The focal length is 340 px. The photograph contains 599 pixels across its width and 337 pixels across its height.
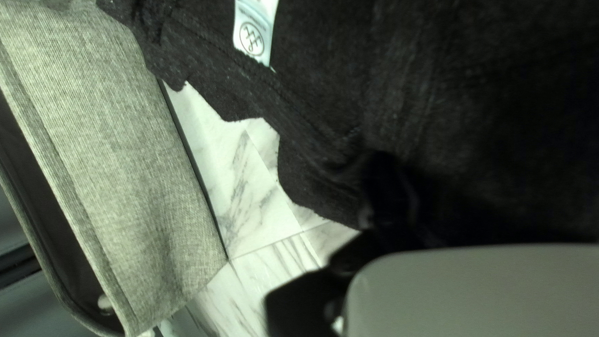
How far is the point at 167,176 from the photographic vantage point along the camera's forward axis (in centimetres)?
30.1

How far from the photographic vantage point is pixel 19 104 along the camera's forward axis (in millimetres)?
247

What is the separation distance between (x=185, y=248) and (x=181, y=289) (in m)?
0.05

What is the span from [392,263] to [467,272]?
0.051 feet

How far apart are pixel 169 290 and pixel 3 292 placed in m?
0.39

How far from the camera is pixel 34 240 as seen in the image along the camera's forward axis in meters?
0.39

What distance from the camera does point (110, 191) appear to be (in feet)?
0.90

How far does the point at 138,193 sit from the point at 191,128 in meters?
0.08

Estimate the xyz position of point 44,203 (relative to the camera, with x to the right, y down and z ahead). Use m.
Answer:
(-0.304, 0.042, 0.407)

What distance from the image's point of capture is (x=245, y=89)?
0.16 metres

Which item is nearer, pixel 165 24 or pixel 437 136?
pixel 437 136

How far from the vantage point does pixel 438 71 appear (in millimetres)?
104

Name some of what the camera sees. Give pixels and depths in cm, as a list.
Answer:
- dark cloth [441,93]: 10.6 cm

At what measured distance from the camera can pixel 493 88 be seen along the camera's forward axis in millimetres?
98

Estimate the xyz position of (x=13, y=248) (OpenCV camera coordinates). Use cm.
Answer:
(-45.6, 12.9, 54.4)

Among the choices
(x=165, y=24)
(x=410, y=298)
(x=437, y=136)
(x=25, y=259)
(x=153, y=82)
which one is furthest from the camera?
(x=25, y=259)

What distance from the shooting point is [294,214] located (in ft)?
0.89

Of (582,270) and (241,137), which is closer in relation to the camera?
(582,270)
